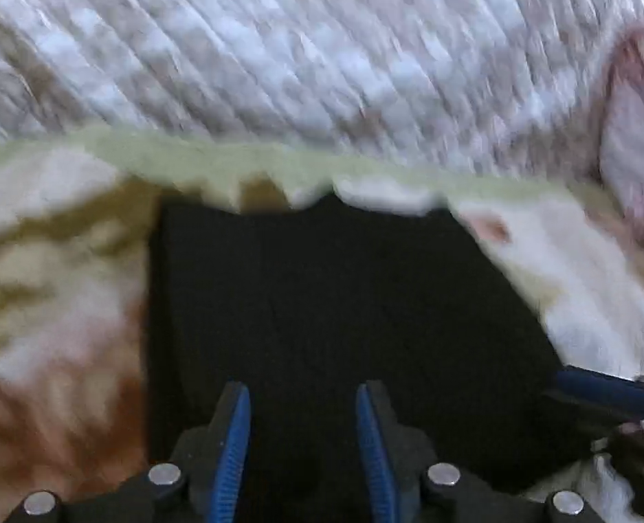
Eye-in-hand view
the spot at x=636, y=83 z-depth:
0.426 m.
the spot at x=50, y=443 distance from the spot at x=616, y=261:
0.480 m.
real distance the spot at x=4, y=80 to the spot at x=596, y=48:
0.680 m.
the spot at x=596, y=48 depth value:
0.420 m.
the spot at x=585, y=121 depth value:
0.487 m.
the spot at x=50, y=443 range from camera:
0.150 m.
